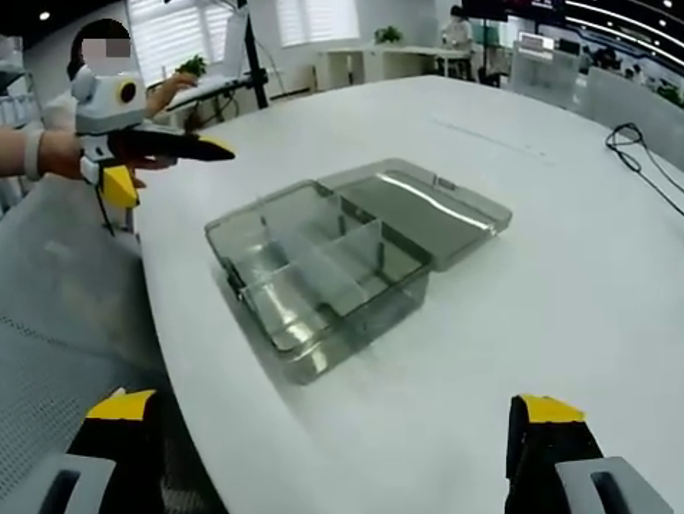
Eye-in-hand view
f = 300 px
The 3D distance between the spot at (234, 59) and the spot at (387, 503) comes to 111.7cm.
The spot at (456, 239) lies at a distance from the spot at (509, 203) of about 14.0cm.
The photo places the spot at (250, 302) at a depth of 17.8cm.
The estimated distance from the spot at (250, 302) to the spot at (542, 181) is 40.8cm.
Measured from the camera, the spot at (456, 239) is 23.8cm away.
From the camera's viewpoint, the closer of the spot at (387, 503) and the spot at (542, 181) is the spot at (387, 503).
